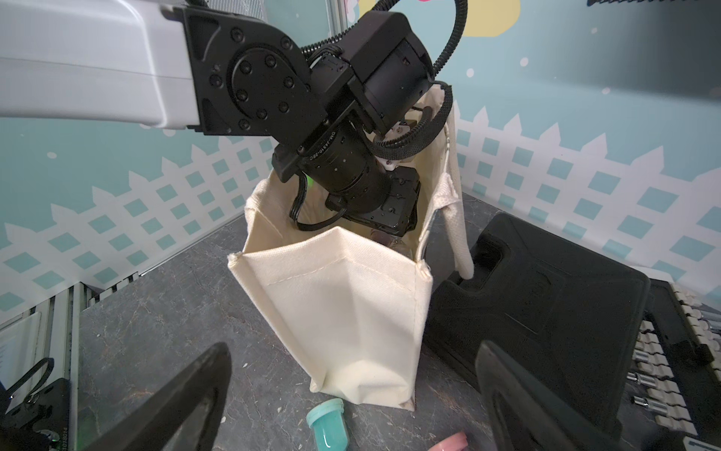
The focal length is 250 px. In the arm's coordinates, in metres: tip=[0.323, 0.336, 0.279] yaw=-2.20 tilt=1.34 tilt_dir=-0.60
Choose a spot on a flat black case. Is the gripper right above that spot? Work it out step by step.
Flat black case: pixel (546, 304)
Spot straight below the gripper: below the image
Error right in the image ≈ 0.207 m
Error up in the image ≈ 0.131 m
Image right, in the arm's axes = (cos(yaw), sin(yaw)) = (cos(-2.20), sin(-2.20)) = (-0.589, -0.808)
Image up, in the arm's axes = (-sin(yaw), cos(yaw)) = (0.808, -0.589)
Move = error right × image right + error up × image up = 0.207 × (-0.589, -0.808) + 0.131 × (0.808, -0.589) = (-0.016, -0.244) m
Goal = tip + move = (0.323, 0.336) + (-0.016, -0.244) = (0.307, 0.092) m
Length of the move = √((-0.016)² + (-0.244)²) = 0.245 m
Lined up (within 0.02 m)? 0.245 ≥ 0.02, so no
